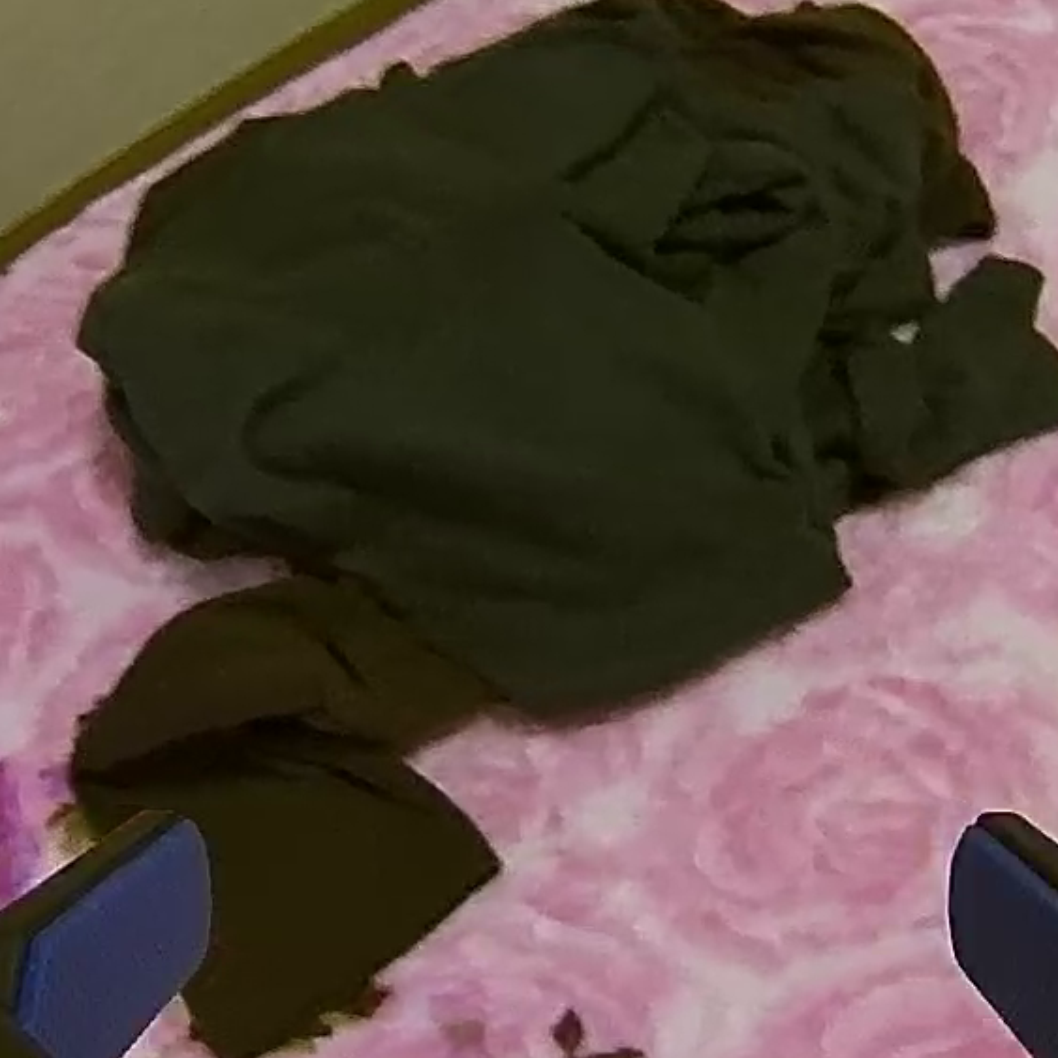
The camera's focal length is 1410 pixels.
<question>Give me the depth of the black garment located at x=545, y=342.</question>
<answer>About 469 mm.</answer>
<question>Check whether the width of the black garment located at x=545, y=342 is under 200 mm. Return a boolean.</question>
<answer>false</answer>
